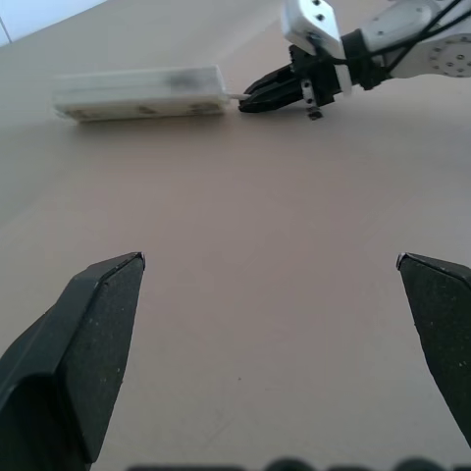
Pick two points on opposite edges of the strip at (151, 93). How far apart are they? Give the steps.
Real size ≈ 19.2 cm
Endpoints: (52, 99), (225, 89)
Size in the image = √((225 − 52)² + (99 − 89)²) = 173 px
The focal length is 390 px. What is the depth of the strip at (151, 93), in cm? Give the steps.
Depth = focal length × real size ÷ size in the image = 390 × 19.2 ÷ 173 = 43.3 cm
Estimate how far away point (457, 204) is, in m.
0.312
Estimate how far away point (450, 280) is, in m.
0.079
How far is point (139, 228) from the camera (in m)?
0.322
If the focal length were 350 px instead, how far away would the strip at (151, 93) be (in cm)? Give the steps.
Depth = focal length × real size ÷ size in the image = 350 × 19.2 ÷ 173 = 38.8 cm
